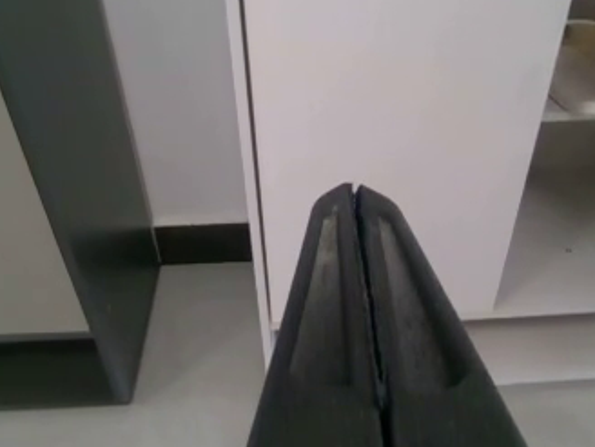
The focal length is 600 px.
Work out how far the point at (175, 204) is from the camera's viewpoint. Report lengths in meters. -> around 0.854 meters
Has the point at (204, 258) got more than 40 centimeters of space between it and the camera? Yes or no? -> yes
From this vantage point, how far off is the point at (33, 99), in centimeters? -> around 49.9 centimeters
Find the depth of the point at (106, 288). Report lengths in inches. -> around 26.0 inches
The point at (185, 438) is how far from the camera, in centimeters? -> around 68.7 centimeters
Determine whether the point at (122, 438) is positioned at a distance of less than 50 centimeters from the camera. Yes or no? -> no
